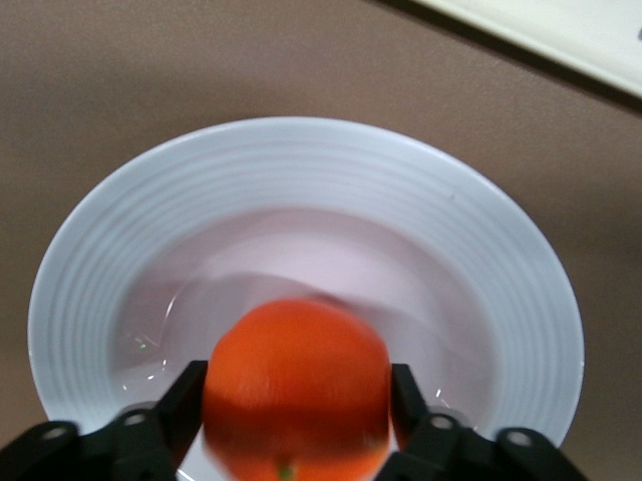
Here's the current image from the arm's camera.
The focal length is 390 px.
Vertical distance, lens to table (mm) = 151
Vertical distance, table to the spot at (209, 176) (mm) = 22
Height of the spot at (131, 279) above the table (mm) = 19
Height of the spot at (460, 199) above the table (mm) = 21
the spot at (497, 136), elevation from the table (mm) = 0
